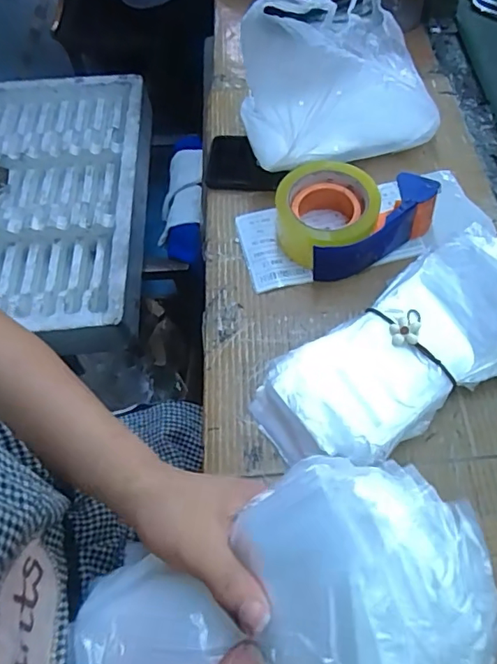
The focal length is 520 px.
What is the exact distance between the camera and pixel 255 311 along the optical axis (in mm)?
508

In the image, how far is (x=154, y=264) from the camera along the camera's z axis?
2.895 feet

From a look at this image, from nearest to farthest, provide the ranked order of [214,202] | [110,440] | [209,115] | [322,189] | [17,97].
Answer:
[110,440] < [322,189] < [214,202] < [209,115] < [17,97]

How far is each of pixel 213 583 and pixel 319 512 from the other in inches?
2.67

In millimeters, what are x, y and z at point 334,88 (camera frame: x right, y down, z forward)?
(91, -255, 515)

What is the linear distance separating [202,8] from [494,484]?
986 mm

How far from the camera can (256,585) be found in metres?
0.28

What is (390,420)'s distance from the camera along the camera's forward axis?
40.5cm

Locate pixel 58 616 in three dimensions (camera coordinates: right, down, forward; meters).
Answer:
(-0.112, 0.169, 0.341)

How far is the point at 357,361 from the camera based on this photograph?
1.424 ft

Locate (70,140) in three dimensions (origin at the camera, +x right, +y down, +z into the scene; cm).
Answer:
(-31.0, -34.1, 92.9)

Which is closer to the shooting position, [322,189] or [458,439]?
[458,439]

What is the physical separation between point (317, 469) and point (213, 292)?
26.8 centimetres

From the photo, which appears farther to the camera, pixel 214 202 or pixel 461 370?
pixel 214 202

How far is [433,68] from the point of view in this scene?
65.6cm

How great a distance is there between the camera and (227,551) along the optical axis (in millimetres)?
303

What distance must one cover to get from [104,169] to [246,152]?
409 millimetres

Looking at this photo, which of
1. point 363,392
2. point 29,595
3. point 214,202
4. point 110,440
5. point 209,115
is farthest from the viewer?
point 209,115

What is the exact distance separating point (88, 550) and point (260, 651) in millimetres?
184

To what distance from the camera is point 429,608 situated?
0.819 feet

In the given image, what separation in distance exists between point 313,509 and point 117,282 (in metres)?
0.55

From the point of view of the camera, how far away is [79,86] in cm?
98.4
